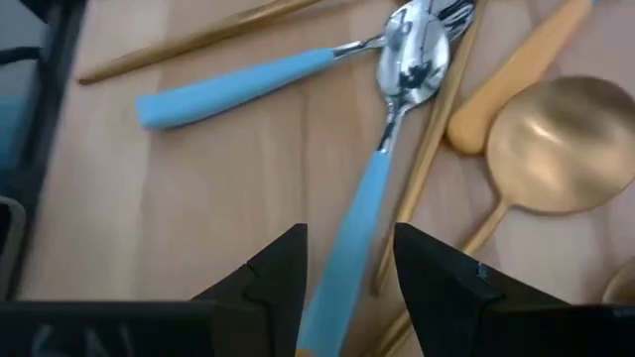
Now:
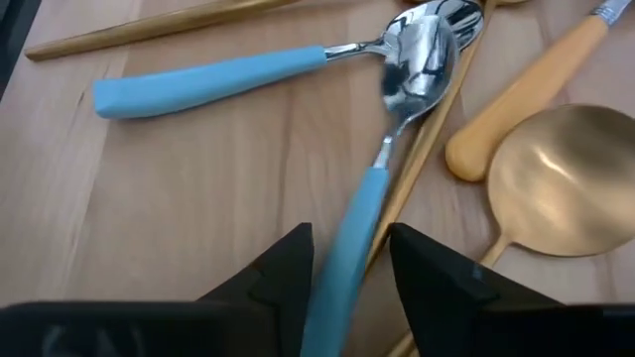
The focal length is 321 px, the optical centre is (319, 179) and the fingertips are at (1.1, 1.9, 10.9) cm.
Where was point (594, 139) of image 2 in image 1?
[578, 108]
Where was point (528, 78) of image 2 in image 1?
[520, 57]
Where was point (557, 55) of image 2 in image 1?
[544, 33]
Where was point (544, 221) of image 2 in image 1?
[540, 183]
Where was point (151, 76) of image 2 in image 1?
[180, 90]
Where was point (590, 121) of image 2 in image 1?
[575, 91]
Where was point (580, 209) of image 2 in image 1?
[572, 170]
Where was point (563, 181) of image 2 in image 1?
[554, 147]
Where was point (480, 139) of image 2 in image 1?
[478, 115]
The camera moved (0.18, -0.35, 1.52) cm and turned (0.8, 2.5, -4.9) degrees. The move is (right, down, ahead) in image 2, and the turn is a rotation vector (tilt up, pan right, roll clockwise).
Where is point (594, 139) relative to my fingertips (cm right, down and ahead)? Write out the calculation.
In image 1: (578, 108)
Lens distortion: small
With the camera's turn undone = (578, 108) rotated by (-0.8, -2.5, 4.9) degrees = (560, 136)
Disparity in x = 560 - 594 = -34 px
Pixels from centre = 560 - 319 = 241 px
Depth = (focal length * move right - pixels from centre * move ahead) / disparity = (321 * 0.18 - 241 * 1.52) / (-34) = (57.78 - 366.32) / (-34) = -308.54 / (-34) = 9.1 cm
Right of the camera = (x - centre x) * depth / focal length = (594 - 319) * 9.1 / 321 = 7.8 cm
Down from the camera = (y - centre y) * depth / focal length = (139 - 179) * 9.1 / 321 = -1.1 cm
From the fingertips = (right, down, depth) - fingertips = (7.8, -1.1, 9.1) - (1.1, 1.9, 10.9) = (6.7, -3.0, -1.8) cm
Would closing now pinch that exact spot? no
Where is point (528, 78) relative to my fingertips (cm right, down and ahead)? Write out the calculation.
In image 1: (520, 57)
Lens distortion: small
With the camera's turn undone = (520, 57) rotated by (-0.8, -2.5, 4.9) degrees = (509, 82)
Disparity in x = 509 - 528 = -19 px
Pixels from centre = 509 - 319 = 190 px
Depth = (focal length * move right - pixels from centre * move ahead) / disparity = (321 * 0.18 - 190 * 1.52) / (-19) = (57.78 - 288.8) / (-19) = -231.02 / (-19) = 12.2 cm
Right of the camera = (x - centre x) * depth / focal length = (528 - 319) * 12.2 / 321 = 7.9 cm
Down from the camera = (y - centre y) * depth / focal length = (78 - 179) * 12.2 / 321 = -3.8 cm
From the fingertips = (right, down, depth) - fingertips = (7.9, -3.8, 12.2) - (1.1, 1.9, 10.9) = (6.8, -5.7, 1.3) cm
Would closing now pinch that exact spot? no
